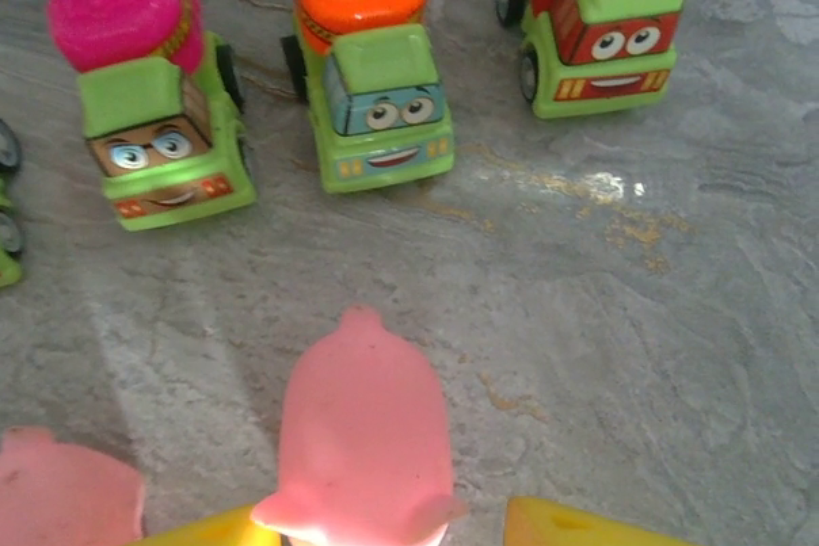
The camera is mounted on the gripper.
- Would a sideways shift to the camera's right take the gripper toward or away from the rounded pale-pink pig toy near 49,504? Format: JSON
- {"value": "away from"}
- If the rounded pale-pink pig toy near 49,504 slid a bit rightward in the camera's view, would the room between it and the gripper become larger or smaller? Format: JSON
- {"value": "smaller"}
